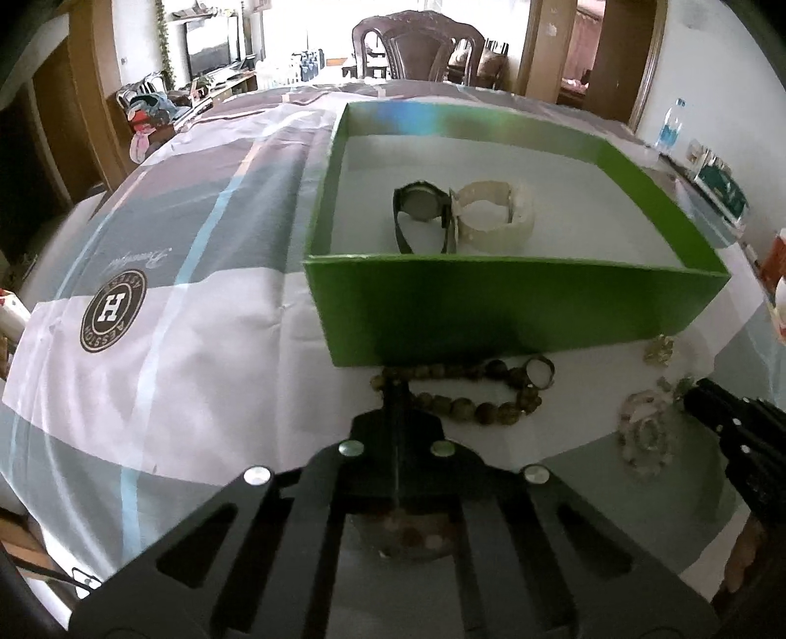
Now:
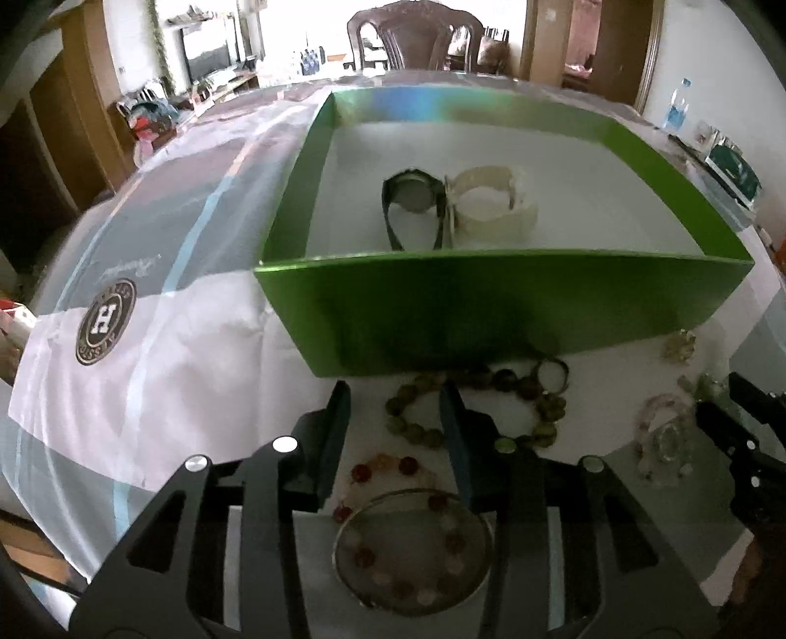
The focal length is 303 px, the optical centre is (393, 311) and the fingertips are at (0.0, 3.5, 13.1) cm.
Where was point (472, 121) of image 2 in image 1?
[475, 137]
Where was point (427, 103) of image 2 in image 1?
[433, 118]
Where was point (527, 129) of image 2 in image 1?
[525, 147]
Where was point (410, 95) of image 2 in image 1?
[417, 110]
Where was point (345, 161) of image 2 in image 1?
[356, 169]
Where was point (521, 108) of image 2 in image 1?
[520, 127]
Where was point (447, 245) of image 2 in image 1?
[451, 251]
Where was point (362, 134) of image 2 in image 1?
[372, 144]
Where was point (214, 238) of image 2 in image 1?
[227, 234]
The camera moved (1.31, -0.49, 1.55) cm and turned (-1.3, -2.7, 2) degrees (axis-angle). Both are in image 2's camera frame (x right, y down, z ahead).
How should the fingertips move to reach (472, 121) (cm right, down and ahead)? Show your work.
In image 1: (475, 137)
Lens distortion: too large to triangulate
Depth ≈ 21.9 cm
Right of the camera ≈ 6.9 cm
Down from the camera ≈ -16.6 cm
From the fingertips = (right, down, depth) − fingertips = (6.9, -16.6, 21.9) − (0.0, 3.5, 13.1) = (6.9, -20.1, 8.8) cm
Between the fingers? no
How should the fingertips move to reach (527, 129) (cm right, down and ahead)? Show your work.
In image 1: (525, 147)
Lens distortion: too large to triangulate
Depth ≈ 22.1 cm
Right of the camera ≈ 12.2 cm
Down from the camera ≈ -16.7 cm
From the fingertips = (right, down, depth) − fingertips = (12.2, -16.7, 22.1) − (0.0, 3.5, 13.1) = (12.2, -20.2, 9.0) cm
Between the fingers? no
